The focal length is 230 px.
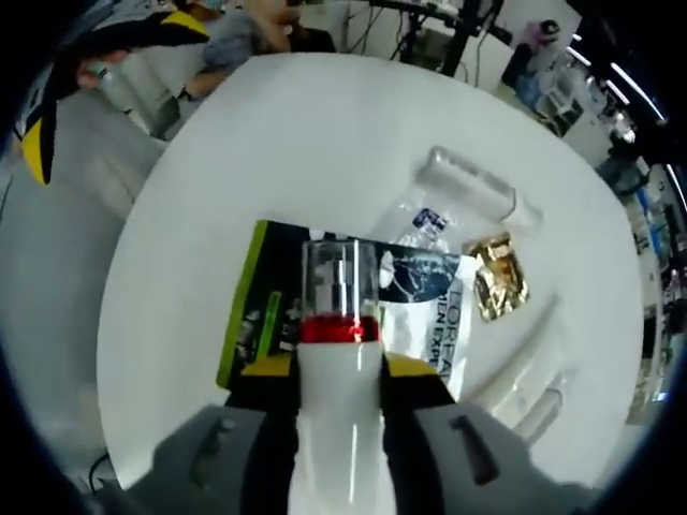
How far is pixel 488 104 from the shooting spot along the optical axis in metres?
0.241

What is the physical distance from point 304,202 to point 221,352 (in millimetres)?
120

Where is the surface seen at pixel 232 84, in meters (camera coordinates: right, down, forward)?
(-0.156, -0.245, 0.222)

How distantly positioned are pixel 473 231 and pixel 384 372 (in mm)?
132

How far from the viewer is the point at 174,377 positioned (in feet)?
0.365

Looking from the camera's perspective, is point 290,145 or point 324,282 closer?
point 324,282

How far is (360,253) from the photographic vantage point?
11.2 centimetres

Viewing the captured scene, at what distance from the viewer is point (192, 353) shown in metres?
0.119

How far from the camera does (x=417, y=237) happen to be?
0.151m

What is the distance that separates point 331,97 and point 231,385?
0.283 m

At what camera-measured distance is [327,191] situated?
163 mm

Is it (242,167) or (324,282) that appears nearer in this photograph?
(324,282)

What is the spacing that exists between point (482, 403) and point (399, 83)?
35.3cm

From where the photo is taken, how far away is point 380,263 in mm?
142

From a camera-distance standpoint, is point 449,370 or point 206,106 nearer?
point 449,370

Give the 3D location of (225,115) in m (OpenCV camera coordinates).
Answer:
(-0.132, -0.161, 0.195)

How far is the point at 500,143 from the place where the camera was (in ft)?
0.672

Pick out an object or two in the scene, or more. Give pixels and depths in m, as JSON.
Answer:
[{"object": "pale tube", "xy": [473, 185], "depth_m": 0.146}, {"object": "small gold packet", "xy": [497, 277], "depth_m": 0.146}, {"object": "white bottle", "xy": [338, 428], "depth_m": 0.076}, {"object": "dark sachet", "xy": [424, 284], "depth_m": 0.139}, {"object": "flat black-and-green box", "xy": [258, 306], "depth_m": 0.132}]
